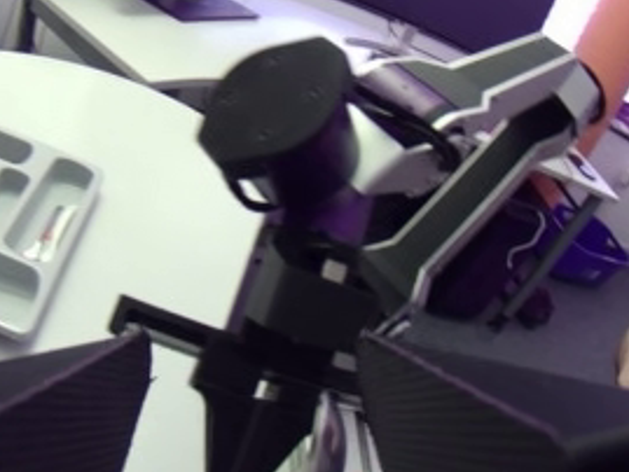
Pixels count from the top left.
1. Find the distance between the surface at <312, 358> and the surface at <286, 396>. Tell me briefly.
Approximately 2.2 centimeters.
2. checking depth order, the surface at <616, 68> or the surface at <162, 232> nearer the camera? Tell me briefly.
The surface at <162, 232> is closer.
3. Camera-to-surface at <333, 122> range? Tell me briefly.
Roughly 20.7 centimeters from the viewpoint.
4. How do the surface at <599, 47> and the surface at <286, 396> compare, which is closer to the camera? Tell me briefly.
The surface at <286, 396>, by the look of it.
